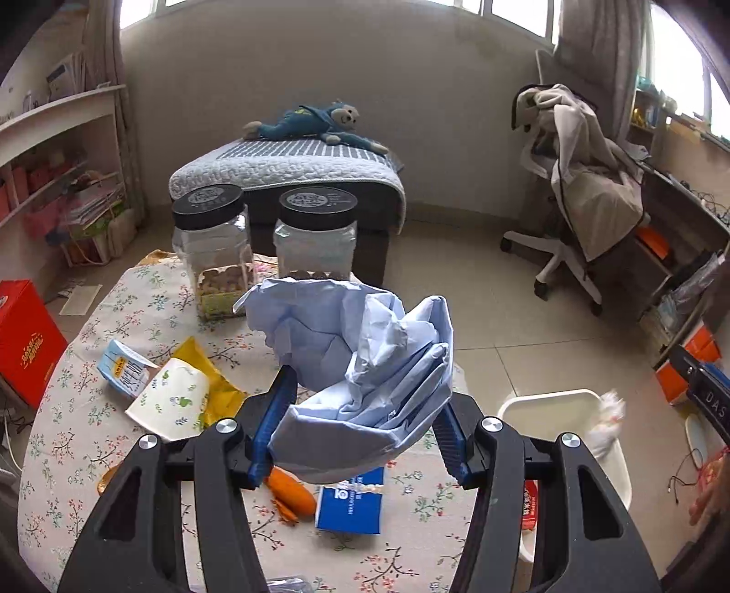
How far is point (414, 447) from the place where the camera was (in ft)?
0.848

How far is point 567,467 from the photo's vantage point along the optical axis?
0.049 m

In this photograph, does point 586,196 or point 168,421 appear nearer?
point 168,421

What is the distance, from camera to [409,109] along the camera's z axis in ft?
3.054

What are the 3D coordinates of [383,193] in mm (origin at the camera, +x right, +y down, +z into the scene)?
(48, -224, 551)

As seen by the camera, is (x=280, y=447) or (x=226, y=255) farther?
(x=226, y=255)

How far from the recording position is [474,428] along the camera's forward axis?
7.6cm

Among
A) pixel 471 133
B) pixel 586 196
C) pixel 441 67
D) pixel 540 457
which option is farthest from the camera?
pixel 471 133

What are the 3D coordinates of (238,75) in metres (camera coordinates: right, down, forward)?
(-0.474, -0.887, 0.756)

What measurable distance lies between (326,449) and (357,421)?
1.2cm

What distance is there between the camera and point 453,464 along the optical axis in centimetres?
7.2

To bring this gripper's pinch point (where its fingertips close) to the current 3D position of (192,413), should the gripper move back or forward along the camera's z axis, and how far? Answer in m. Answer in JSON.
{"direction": "forward", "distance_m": 0.088}

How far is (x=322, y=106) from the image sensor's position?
0.903 metres

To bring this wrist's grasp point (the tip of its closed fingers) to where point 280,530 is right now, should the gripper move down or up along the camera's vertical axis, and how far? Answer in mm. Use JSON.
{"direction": "down", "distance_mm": 168}

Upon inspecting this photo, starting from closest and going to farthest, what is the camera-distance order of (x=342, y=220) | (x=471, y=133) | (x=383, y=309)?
(x=383, y=309) < (x=342, y=220) < (x=471, y=133)

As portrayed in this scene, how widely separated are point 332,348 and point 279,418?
0.110ft

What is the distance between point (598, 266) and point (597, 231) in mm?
661

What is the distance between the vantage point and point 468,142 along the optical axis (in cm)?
102.5

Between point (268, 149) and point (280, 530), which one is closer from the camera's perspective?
point (280, 530)

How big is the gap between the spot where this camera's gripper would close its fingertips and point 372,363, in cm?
5.1

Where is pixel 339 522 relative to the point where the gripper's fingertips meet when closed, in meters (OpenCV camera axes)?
(-0.016, 0.145, 0.047)

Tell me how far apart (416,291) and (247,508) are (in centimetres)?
76.7

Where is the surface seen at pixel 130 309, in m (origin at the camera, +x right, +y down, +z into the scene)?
(-0.372, 0.013, 0.347)

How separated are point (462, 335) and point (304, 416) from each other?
74.7 centimetres

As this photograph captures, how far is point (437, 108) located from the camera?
92.6 centimetres

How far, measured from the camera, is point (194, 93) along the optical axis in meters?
0.762

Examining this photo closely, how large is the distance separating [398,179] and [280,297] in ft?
1.836
